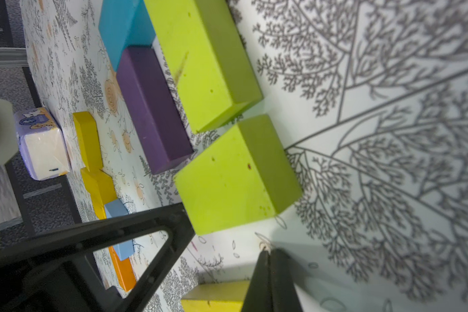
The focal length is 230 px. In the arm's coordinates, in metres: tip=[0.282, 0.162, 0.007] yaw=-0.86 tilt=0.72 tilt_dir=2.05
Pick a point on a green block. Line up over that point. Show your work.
Green block: at (236, 185)
Spot straight below the gripper: (274, 257)
Gap right in the picture ≈ -0.004 m
Gap up in the picture ≈ 0.038 m
Picture right, in the arm's axes = (cos(yaw), sin(yaw)) = (cos(-0.86), sin(-0.86)) = (0.652, -0.758)
Picture up, in the arm's axes = (-sin(yaw), cos(yaw)) = (0.758, 0.652)
Move = gap right × picture right + gap up × picture up = -0.004 × (0.652, -0.758) + 0.038 × (0.758, 0.652) = (0.026, 0.028) m
New position = tip + move = (0.282, 0.162) + (0.026, 0.028) = (0.308, 0.190) m
Length of the move = √(0.026² + 0.028²) = 0.038 m
Lined up before the move (within 0.02 m)? 0.038 ≥ 0.02, so no
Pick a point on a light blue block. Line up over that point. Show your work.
Light blue block: at (126, 28)
Spot straight below the gripper: (274, 257)
Gap right in the picture ≈ -0.081 m
Gap up in the picture ≈ 0.088 m
Picture right, in the arm's axes = (cos(yaw), sin(yaw)) = (cos(-0.86), sin(-0.86)) = (0.652, -0.758)
Picture up, in the arm's axes = (-sin(yaw), cos(yaw)) = (0.758, 0.652)
Move = gap right × picture right + gap up × picture up = -0.081 × (0.652, -0.758) + 0.088 × (0.758, 0.652) = (0.014, 0.119) m
New position = tip + move = (0.282, 0.162) + (0.014, 0.119) = (0.296, 0.281) m
Length of the move = √(0.014² + 0.119²) = 0.120 m
Lined up before the move (within 0.02 m)? 0.120 ≥ 0.02, so no
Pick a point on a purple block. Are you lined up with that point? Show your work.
Purple block: at (139, 75)
Spot straight below the gripper: (274, 257)
Gap right in the picture ≈ -0.080 m
Gap up in the picture ≈ 0.068 m
Picture right, in the arm's axes = (cos(yaw), sin(yaw)) = (cos(-0.86), sin(-0.86)) = (0.652, -0.758)
Picture up, in the arm's axes = (-sin(yaw), cos(yaw)) = (0.758, 0.652)
Move = gap right × picture right + gap up × picture up = -0.080 × (0.652, -0.758) + 0.068 × (0.758, 0.652) = (-0.001, 0.105) m
New position = tip + move = (0.282, 0.162) + (-0.001, 0.105) = (0.281, 0.267) m
Length of the move = √((-0.001)² + 0.105²) = 0.105 m
Lined up (within 0.02 m)? 0.105 ≥ 0.02, so no
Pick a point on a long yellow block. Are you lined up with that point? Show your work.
Long yellow block: at (83, 118)
Spot straight below the gripper: (274, 257)
Gap right in the picture ≈ -0.266 m
Gap up in the picture ≈ 0.013 m
Picture right, in the arm's axes = (cos(yaw), sin(yaw)) = (cos(-0.86), sin(-0.86)) = (0.652, -0.758)
Picture up, in the arm's axes = (-sin(yaw), cos(yaw)) = (0.758, 0.652)
Move = gap right × picture right + gap up × picture up = -0.266 × (0.652, -0.758) + 0.013 × (0.758, 0.652) = (-0.164, 0.210) m
New position = tip + move = (0.282, 0.162) + (-0.164, 0.210) = (0.118, 0.372) m
Length of the move = √((-0.164)² + 0.210²) = 0.266 m
Lined up (within 0.02 m)? 0.266 ≥ 0.02, so no
